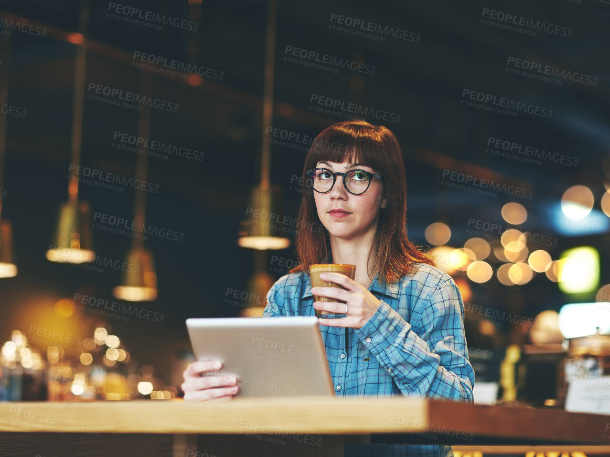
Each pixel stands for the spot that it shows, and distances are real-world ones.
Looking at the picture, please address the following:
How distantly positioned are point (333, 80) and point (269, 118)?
2.20 metres

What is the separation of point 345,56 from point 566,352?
337 centimetres

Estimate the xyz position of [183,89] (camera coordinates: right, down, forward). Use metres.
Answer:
(-1.20, -1.37, 7.32)

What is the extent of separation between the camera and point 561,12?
19.0 feet

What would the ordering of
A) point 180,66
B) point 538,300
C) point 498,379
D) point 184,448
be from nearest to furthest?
1. point 184,448
2. point 498,379
3. point 180,66
4. point 538,300

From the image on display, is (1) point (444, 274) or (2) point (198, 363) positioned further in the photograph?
(1) point (444, 274)

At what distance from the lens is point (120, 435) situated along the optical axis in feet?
5.60

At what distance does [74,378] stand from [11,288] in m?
2.74

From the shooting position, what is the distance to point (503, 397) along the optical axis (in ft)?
14.6

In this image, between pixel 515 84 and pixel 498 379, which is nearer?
pixel 498 379

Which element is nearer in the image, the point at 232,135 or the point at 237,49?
the point at 237,49

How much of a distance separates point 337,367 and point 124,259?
715cm

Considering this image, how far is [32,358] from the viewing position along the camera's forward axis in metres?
5.28

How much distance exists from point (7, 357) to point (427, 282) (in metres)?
3.59

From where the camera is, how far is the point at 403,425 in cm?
116

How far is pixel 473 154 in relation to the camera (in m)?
8.33

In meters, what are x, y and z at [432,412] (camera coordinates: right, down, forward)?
(0.20, 0.28, 1.15)

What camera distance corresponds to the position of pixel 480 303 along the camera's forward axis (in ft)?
44.5

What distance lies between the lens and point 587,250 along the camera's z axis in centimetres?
1160

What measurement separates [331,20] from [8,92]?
3.11 metres

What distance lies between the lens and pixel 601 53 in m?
6.47

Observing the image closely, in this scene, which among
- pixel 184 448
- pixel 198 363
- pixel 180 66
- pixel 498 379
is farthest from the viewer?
pixel 180 66

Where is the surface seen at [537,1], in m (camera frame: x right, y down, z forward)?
(1.74, -1.70, 5.61)
